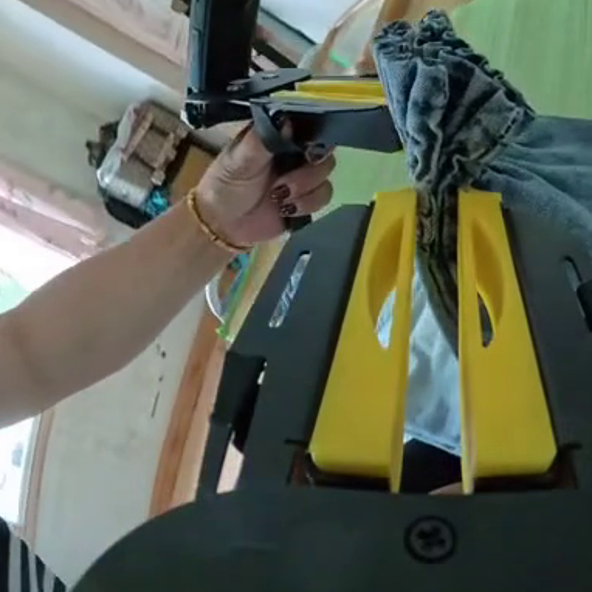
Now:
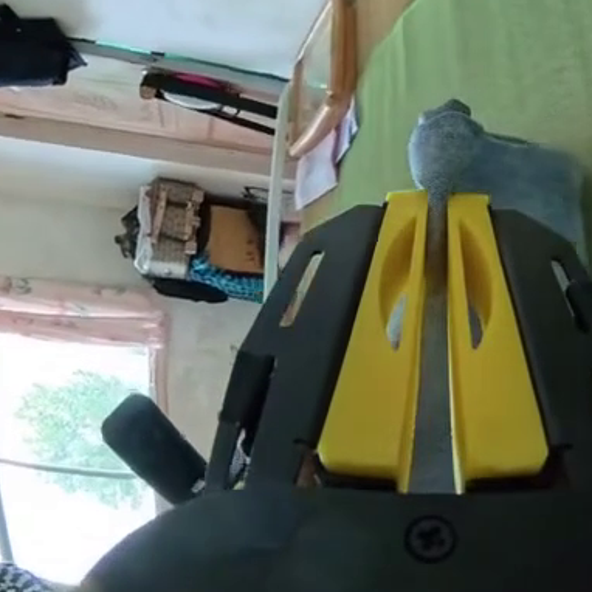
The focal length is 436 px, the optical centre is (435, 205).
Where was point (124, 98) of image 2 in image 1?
[152, 5]
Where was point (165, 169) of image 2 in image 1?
[160, 93]
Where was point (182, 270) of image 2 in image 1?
[140, 197]
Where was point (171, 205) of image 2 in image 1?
[153, 129]
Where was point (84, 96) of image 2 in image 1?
out of view
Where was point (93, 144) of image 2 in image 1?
[102, 42]
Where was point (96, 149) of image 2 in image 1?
[103, 48]
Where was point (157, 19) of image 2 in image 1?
out of view
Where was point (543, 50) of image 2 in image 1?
out of view
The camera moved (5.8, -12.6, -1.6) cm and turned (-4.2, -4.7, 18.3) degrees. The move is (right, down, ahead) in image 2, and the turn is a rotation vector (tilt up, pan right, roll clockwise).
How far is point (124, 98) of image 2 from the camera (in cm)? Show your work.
In image 1: (152, 5)
Lens distortion: too large to triangulate
Estimated depth ≈ 213.6 cm
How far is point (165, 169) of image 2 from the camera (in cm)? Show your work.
In image 1: (160, 93)
Lens distortion: too large to triangulate
Estimated depth ≈ 303.0 cm
